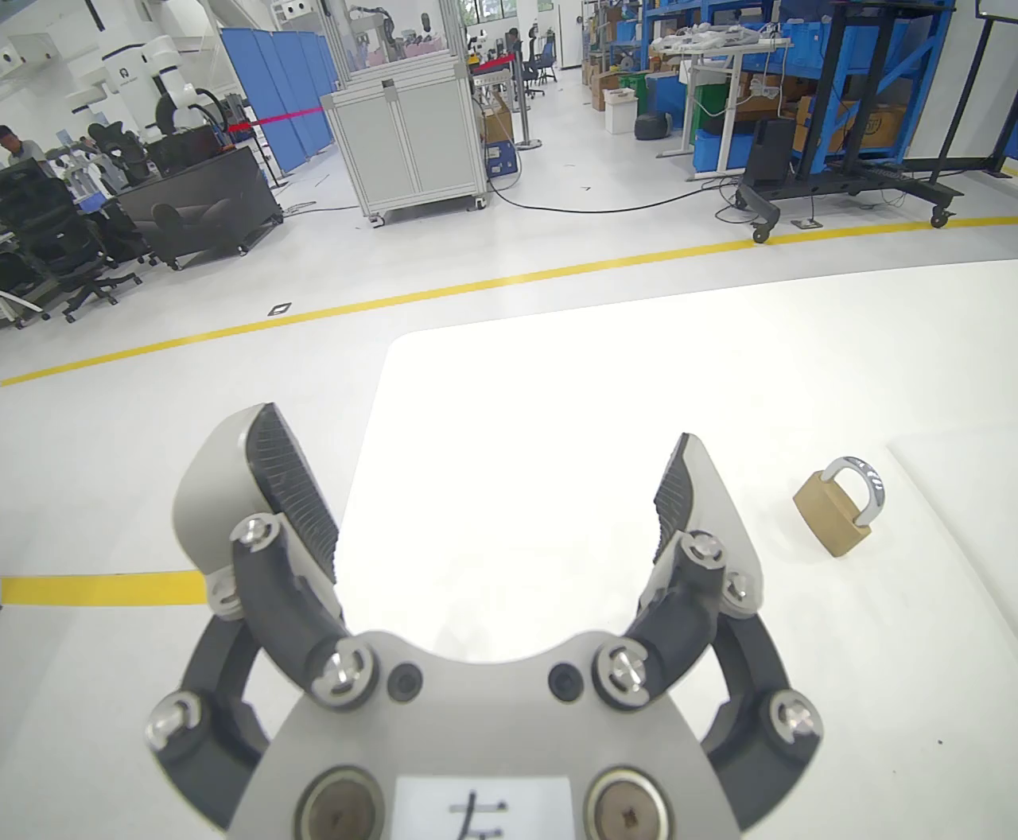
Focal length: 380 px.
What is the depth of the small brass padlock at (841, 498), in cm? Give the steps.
Physical size ≈ 4.4 cm
Edges: (821, 470), (868, 536)
Size in the image = sqrt((868 - 821)^2 + (536 - 470)^2) = 81 px
Depth = focal length * physical size / size in the image = 380 * 4.4 / 81 = 20.6 cm
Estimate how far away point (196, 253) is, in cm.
320.8
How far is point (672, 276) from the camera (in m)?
1.757
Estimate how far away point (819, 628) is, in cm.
20.5
